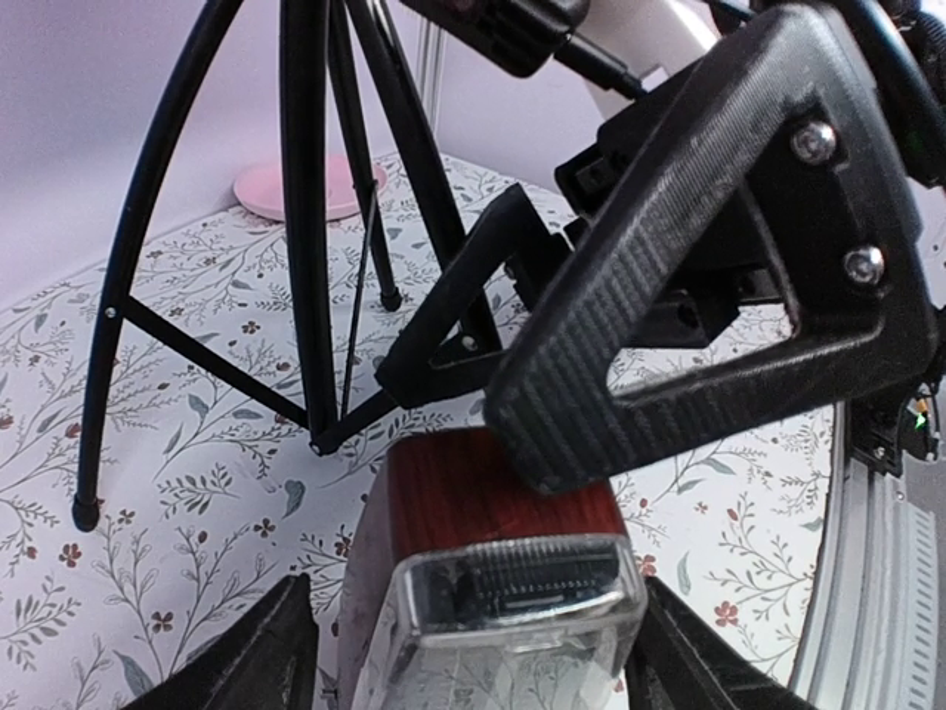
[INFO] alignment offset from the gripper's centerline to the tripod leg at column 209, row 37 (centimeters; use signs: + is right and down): (-9.3, -12.7)
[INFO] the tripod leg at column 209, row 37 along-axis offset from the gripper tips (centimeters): 11.1
